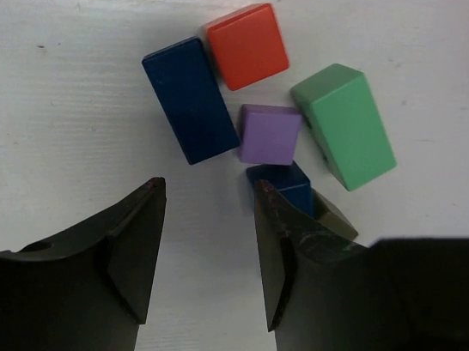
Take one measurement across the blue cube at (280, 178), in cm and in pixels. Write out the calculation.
Actual size ~ 3.8 cm
Edges: (254, 166), (314, 194)
Apparent size = sqrt((314 - 254)**2 + (194 - 166)**2) = 66 px
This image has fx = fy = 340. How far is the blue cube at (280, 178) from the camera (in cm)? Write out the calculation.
Distance = focal length * actual size / apparent size = 340 * 3.8 / 66 = 19.6 cm
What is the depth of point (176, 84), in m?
0.163
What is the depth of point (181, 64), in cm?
15.9
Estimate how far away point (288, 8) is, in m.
0.170
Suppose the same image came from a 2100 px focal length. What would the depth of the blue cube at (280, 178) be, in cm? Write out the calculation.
Distance = focal length * actual size / apparent size = 2100 * 3.8 / 66 = 120.9 cm
